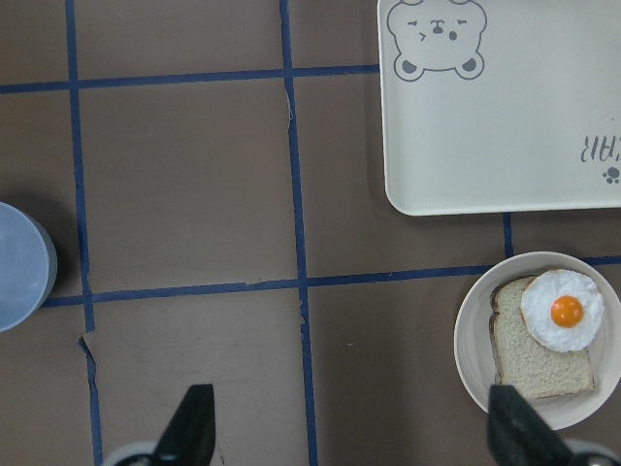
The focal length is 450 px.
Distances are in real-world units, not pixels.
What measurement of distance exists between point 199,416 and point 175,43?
481 mm

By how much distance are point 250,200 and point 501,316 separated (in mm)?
310

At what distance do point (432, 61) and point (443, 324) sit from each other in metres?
0.303

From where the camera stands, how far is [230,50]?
0.510 m

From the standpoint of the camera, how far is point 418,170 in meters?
0.516

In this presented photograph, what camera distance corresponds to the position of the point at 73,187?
0.503m

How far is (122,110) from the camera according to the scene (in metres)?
0.505

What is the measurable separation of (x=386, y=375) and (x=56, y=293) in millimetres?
383

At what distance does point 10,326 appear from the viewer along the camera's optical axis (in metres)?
0.460

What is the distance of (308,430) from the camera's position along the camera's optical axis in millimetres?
513

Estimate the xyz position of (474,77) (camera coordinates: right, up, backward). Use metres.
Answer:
(0.187, 0.182, -0.519)

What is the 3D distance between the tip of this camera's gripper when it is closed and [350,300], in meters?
0.356

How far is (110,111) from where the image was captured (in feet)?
1.656

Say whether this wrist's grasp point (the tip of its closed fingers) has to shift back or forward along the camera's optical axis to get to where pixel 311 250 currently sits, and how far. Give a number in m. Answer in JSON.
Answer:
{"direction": "forward", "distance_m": 0.353}

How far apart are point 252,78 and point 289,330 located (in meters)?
0.290

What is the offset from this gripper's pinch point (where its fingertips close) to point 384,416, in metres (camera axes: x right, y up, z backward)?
(0.070, -0.151, -0.356)

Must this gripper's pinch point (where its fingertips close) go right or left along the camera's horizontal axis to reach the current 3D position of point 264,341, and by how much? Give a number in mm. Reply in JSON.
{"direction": "left", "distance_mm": 68}

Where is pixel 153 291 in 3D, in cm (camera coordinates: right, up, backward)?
(-17.9, -6.4, -50.6)

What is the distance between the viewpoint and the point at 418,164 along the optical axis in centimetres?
51.6

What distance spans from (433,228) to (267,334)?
225mm

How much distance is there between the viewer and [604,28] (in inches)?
20.65

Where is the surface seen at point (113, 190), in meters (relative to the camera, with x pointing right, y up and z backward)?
(-0.224, 0.049, -0.505)
